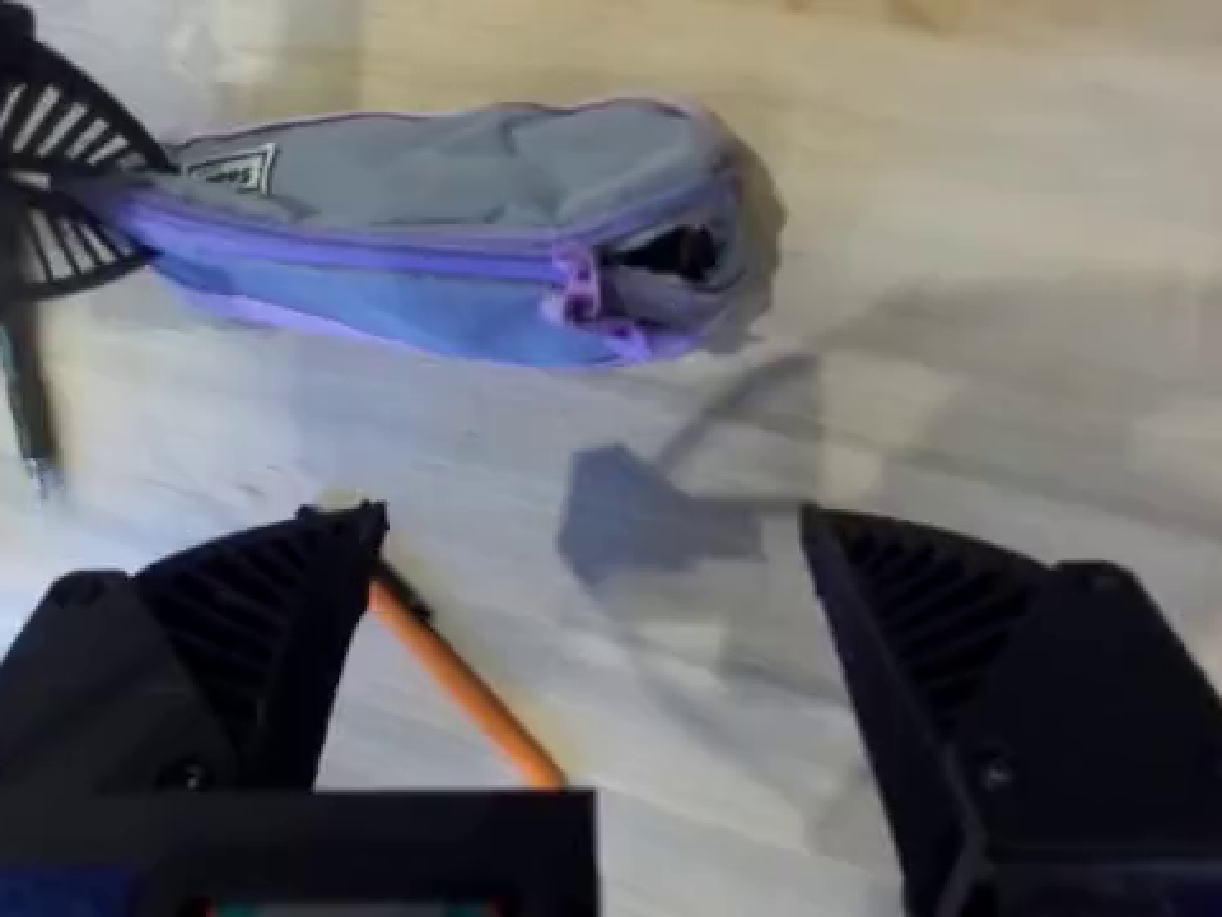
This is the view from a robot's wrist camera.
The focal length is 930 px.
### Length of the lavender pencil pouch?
6.8 inches.

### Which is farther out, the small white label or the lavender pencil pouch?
The small white label.

